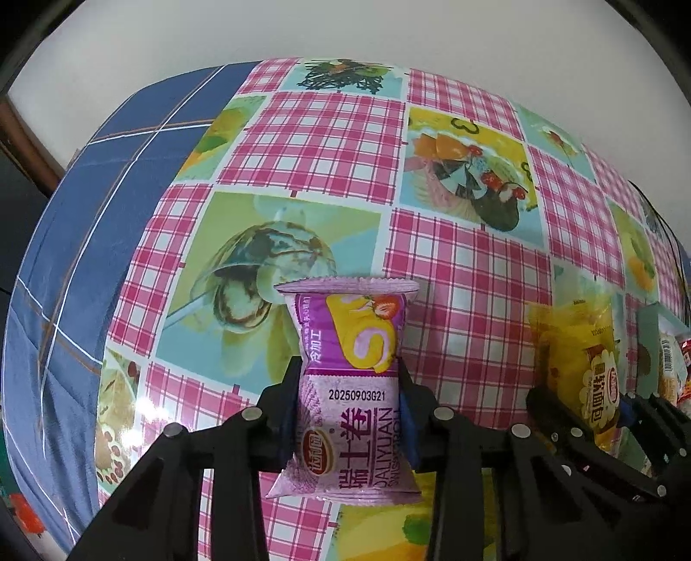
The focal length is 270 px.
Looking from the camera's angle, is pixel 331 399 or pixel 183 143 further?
pixel 183 143

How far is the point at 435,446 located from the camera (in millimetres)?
67

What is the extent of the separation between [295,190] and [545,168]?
8.97 inches

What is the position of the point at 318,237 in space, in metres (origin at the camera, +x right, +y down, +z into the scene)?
(-0.015, -0.034, 0.150)

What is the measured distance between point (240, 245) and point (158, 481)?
0.132 meters

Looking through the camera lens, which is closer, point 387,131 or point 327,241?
point 327,241

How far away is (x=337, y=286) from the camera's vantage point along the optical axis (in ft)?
0.351

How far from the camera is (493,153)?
0.173 meters

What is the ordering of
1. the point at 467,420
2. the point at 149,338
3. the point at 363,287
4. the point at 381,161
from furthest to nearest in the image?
the point at 381,161
the point at 149,338
the point at 363,287
the point at 467,420

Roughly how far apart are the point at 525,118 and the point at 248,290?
33.0cm

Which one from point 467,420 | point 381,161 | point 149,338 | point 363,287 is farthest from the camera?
point 381,161

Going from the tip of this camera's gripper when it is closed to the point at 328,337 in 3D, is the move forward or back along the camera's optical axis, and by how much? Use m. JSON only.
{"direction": "back", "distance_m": 0.037}

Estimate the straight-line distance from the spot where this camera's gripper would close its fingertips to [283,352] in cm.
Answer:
3.1

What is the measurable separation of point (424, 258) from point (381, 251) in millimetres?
25

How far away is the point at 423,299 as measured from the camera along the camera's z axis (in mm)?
141

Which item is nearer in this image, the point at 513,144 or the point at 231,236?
the point at 231,236

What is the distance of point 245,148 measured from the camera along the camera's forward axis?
0.564 ft

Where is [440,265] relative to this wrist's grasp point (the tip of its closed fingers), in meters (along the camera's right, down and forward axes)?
(0.056, -0.053, 0.016)

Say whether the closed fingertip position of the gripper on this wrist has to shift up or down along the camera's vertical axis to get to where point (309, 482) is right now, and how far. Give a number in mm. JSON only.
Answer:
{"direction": "down", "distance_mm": 31}

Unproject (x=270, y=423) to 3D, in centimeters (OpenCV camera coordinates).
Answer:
(-2.3, 4.0, 7.4)

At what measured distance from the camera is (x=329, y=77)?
19.8 centimetres

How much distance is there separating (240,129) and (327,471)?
24.2 centimetres

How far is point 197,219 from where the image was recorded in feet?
0.505

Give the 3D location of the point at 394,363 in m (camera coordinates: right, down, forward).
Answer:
(0.019, 0.025, 0.094)

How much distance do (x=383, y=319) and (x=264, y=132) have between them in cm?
17.8

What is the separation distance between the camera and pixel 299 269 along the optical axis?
14.5 cm

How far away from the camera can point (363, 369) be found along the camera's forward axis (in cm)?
9.0
